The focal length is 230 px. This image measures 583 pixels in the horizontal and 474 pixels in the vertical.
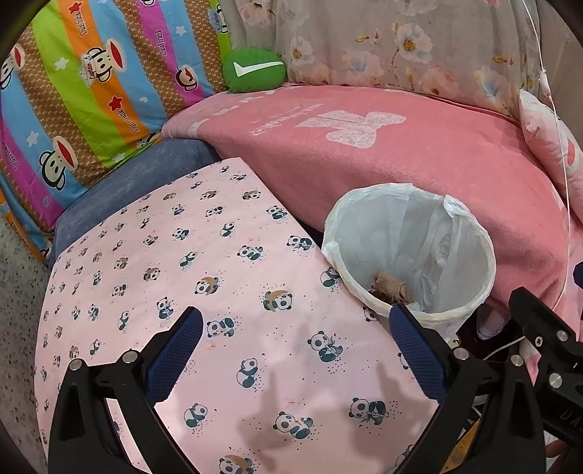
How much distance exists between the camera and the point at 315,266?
28.6 cm

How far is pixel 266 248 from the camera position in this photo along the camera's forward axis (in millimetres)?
319

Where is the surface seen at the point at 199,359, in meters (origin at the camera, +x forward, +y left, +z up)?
(0.218, 0.105, -0.137)

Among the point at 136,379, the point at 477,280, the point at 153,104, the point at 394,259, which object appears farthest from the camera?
the point at 153,104

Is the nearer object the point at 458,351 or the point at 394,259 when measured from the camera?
the point at 458,351

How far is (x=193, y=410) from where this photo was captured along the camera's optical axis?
0.174 metres

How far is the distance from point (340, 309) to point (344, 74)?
107.7 cm

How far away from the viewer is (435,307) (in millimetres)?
357

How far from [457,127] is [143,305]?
2.633 ft

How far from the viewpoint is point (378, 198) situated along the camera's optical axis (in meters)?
0.363

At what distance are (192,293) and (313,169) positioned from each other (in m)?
0.341

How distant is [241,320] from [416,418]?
0.712 ft

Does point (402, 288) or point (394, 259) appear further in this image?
point (394, 259)

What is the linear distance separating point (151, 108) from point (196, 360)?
3.548 feet

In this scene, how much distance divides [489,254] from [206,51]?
4.505 ft

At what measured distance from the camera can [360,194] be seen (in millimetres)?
350

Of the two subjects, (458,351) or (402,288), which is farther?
(402,288)

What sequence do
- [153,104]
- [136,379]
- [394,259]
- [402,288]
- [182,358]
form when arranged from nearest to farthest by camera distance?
[136,379]
[182,358]
[402,288]
[394,259]
[153,104]

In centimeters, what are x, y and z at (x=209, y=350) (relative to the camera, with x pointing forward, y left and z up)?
(22.5, 9.3, -12.7)

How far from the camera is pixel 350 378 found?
0.185m

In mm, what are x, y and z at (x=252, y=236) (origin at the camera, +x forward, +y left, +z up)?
(342, 58, 1)

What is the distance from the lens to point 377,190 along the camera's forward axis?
14.06 inches

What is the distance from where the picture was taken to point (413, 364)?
0.250 feet
